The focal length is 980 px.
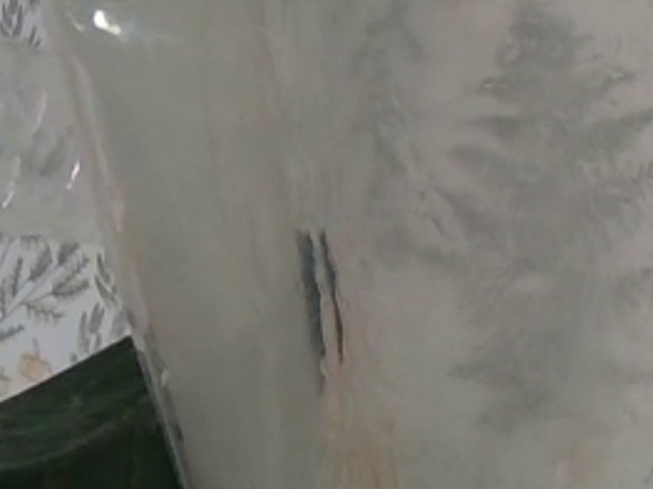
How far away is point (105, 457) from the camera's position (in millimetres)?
78

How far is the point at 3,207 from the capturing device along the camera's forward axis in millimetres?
332

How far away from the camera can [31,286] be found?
0.47m

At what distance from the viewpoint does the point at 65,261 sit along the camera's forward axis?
0.46 meters

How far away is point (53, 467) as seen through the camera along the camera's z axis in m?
0.07
